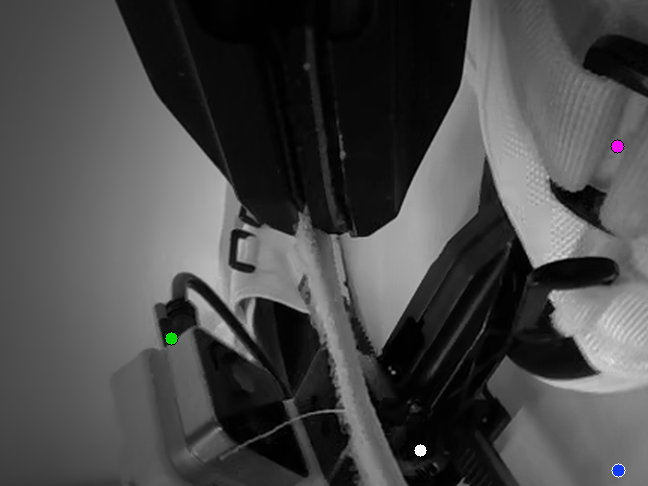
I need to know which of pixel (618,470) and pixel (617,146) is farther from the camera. Comparing pixel (617,146) and pixel (618,470), the more distant object is pixel (618,470).
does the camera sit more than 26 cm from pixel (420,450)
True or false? False
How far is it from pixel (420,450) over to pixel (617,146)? The direct distance between pixel (420,450) and pixel (617,146) works out to 12.1 cm.
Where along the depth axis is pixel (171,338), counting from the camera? In this image, the depth of pixel (171,338) is roughly 16.5 cm.
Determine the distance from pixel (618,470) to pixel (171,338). Straight-line distance, pixel (618,470) to pixel (171,338): 13.4 cm.
